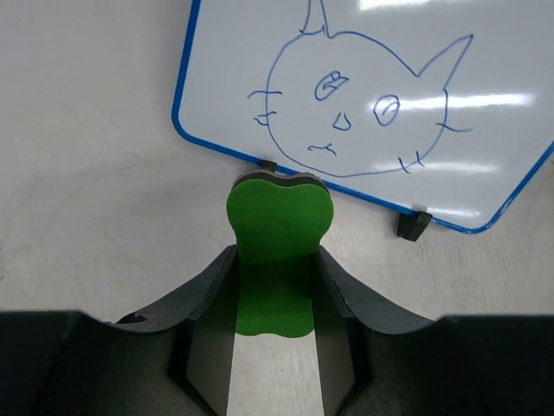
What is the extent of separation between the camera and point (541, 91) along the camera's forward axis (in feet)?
0.819

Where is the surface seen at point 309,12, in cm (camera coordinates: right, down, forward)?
(2.1, -13.4, 22.5)

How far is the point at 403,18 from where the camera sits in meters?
0.226

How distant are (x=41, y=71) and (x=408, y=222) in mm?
357

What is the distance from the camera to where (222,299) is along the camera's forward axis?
98 millimetres

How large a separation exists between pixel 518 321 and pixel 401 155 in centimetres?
26.6

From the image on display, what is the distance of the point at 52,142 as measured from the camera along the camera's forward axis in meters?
0.293

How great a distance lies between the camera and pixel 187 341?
0.063 m

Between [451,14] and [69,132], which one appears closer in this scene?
[451,14]

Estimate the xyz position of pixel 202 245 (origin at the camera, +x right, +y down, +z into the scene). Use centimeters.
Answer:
(-6.9, 2.9, 30.7)

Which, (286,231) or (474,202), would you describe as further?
(474,202)

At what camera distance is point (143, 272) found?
29.8 centimetres

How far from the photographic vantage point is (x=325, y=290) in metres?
0.101

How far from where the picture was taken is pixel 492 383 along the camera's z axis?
0.030 m

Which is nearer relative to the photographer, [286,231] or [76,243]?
[286,231]

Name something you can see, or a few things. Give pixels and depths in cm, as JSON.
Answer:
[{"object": "green bone-shaped eraser", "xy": [277, 251], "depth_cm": 13.2}, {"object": "drawing", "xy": [355, 107], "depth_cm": 26.1}]

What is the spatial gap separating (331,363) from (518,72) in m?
0.262

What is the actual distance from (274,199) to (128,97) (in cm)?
24.4
